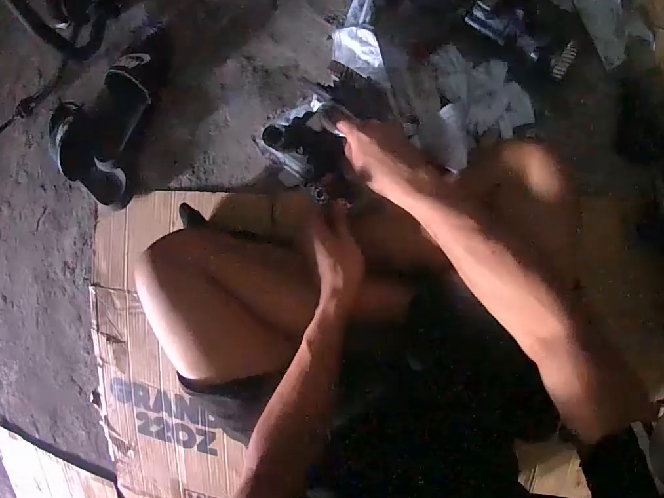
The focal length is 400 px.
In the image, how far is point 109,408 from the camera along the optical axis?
29.04 inches

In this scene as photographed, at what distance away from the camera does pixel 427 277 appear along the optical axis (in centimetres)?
48.8

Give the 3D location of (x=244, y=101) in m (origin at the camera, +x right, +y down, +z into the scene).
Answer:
(-0.154, -0.256, 0.659)

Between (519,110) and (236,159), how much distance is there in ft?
1.56

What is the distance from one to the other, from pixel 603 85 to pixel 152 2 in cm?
88.0

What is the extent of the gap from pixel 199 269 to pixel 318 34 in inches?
17.59

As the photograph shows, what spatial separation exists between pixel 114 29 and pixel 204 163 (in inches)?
15.31

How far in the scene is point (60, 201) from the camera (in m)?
0.74

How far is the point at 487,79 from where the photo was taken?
1.823 ft

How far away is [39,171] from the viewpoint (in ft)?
2.47

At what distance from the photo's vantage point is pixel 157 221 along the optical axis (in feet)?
2.31

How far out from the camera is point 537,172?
41.4 centimetres

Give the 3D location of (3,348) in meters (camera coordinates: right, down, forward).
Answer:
(-0.900, 0.309, 0.813)

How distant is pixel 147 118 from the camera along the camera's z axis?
681mm

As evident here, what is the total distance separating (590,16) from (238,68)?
652mm

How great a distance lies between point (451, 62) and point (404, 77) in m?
0.08

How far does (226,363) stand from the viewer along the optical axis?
467 mm

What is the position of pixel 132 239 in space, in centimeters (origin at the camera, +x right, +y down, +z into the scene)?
(-38.5, -1.0, 71.1)
